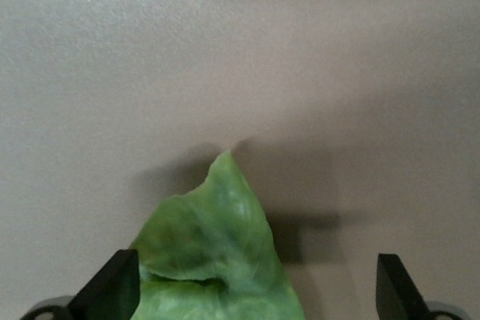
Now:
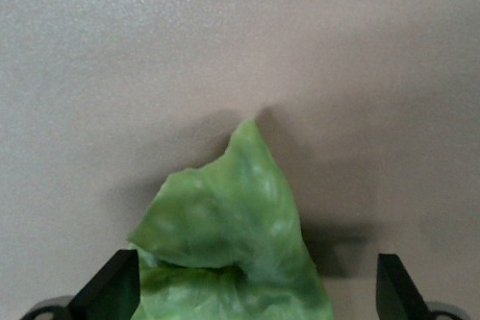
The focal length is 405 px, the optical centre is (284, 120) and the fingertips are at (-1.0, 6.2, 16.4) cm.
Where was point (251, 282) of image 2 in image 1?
[231, 292]
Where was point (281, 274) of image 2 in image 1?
[256, 284]
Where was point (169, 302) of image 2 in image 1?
[160, 312]
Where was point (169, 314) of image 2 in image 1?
out of view
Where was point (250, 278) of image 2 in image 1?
[230, 289]
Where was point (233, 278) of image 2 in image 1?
[216, 289]
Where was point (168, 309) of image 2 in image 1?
[159, 318]
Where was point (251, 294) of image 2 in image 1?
[232, 303]
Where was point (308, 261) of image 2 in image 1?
[280, 271]
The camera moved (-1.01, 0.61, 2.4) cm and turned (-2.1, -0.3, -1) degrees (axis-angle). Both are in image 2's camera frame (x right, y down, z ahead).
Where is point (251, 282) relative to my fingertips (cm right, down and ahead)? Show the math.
Same point in image 1: (231, 292)
Lens distortion: small
Without the rotation = (231, 292) rotated by (2.1, 0.3, 1) degrees = (231, 274)
Shift in x = 231 − 251 = -20 px
Pixels from centre = 231 − 284 = -53 px
Depth = (focal length × move right − pixels from centre × move ahead) ÷ shift = (405 × (-1.01) − (-53) × 2.4) ÷ (-20) = (-409.05 − (-127.2)) ÷ (-20) = -281.85 ÷ (-20) = 14.1 cm
Right of the camera = (x − centre x) × depth ÷ focal length = (251 − 284) × 14.1 ÷ 405 = -1.1 cm
Down from the camera = (y − centre y) × depth ÷ focal length = (282 − 120) × 14.1 ÷ 405 = 5.6 cm
From the fingertips = (right, down, depth) − fingertips = (-1.1, 5.6, 14.1) − (-1.0, 6.2, 16.4) = (-0.1, -0.6, -2.3) cm
Is that point where the fingertips would close? yes
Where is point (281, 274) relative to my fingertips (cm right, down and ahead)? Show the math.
Same point in image 1: (256, 284)
Lens distortion: small
Without the rotation = (256, 284) rotated by (2.1, 0.3, 1) degrees = (256, 266)
Shift in x = 256 − 281 = -25 px
Pixels from centre = 256 − 284 = -28 px
Depth = (focal length × move right − pixels from centre × move ahead) ÷ shift = (405 × (-1.01) − (-28) × 2.4) ÷ (-25) = (-409.05 − (-67.2)) ÷ (-25) = -341.85 ÷ (-25) = 13.7 cm
Right of the camera = (x − centre x) × depth ÷ focal length = (281 − 284) × 13.7 ÷ 405 = -0.1 cm
Down from the camera = (y − centre y) × depth ÷ focal length = (274 − 120) × 13.7 ÷ 405 = 5.2 cm
From the fingertips = (right, down, depth) − fingertips = (-0.1, 5.2, 13.7) − (-1.0, 6.2, 16.4) = (0.9, -1.0, -2.7) cm
Is that point where the fingertips would close? maybe
